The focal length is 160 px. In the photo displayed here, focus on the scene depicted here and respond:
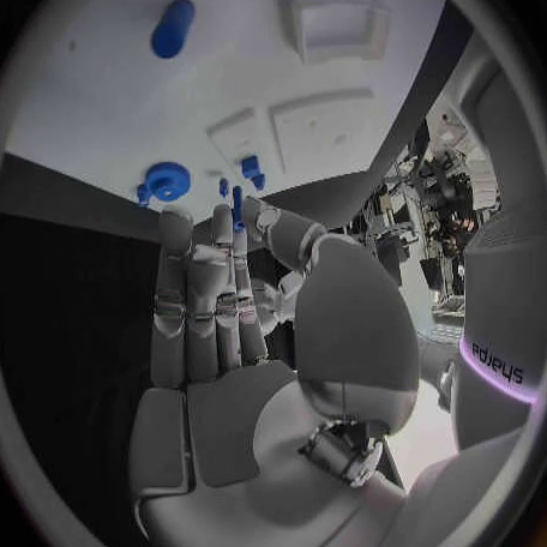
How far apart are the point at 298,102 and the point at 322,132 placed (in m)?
0.05

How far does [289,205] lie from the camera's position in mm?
379

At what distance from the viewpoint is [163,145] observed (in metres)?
0.13

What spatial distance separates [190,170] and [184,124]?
7.0cm

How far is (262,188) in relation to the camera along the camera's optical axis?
0.737 feet

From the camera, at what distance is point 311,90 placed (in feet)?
0.37

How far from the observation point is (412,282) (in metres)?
2.44

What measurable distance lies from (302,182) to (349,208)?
0.864ft

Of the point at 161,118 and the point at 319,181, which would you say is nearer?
the point at 161,118

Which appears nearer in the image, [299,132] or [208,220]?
[299,132]

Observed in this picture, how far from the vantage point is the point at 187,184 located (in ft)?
0.61

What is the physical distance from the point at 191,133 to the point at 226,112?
4.2cm

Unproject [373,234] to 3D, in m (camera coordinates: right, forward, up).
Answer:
(0.770, 1.087, 0.235)

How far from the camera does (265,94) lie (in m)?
0.11

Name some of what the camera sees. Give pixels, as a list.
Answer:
- small blue peg [235,205]

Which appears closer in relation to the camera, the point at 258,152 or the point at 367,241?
the point at 258,152

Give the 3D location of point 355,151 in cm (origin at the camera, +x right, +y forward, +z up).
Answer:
(13.0, 20.7, 15.3)

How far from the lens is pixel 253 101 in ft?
0.38
